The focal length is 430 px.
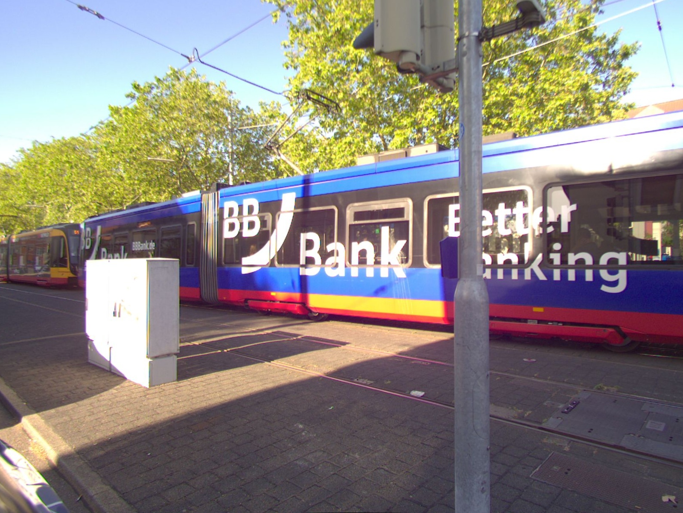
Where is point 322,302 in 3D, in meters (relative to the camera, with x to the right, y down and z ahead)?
(-0.41, 0.95, 9.14)

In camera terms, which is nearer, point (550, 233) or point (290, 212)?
point (550, 233)

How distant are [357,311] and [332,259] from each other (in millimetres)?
1405

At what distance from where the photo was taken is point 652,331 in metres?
5.54

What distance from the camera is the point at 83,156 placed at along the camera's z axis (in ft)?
140

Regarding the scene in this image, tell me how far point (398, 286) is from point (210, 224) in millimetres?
6114

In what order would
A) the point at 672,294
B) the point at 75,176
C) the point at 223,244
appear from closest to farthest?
1. the point at 672,294
2. the point at 223,244
3. the point at 75,176

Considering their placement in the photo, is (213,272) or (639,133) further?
(213,272)

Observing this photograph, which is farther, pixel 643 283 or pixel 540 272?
pixel 540 272

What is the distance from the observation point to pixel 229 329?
11.2 metres

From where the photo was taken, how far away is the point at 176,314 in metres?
4.91

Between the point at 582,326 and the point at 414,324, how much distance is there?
3747 millimetres

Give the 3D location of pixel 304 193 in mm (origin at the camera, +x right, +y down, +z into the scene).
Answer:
(-811, -1373, 9499)

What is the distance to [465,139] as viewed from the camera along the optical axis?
1.83 metres

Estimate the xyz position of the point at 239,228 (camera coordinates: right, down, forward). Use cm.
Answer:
(-259, -68, 1092)

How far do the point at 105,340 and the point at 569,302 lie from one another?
25.5ft

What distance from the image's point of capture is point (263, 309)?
12483 mm

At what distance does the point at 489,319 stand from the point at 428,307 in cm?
110

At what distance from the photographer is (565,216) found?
6.11 meters

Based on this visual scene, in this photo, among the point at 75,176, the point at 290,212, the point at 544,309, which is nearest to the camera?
the point at 544,309

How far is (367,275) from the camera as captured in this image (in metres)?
8.37

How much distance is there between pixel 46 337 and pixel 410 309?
6.88 metres

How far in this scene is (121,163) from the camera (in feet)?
94.8
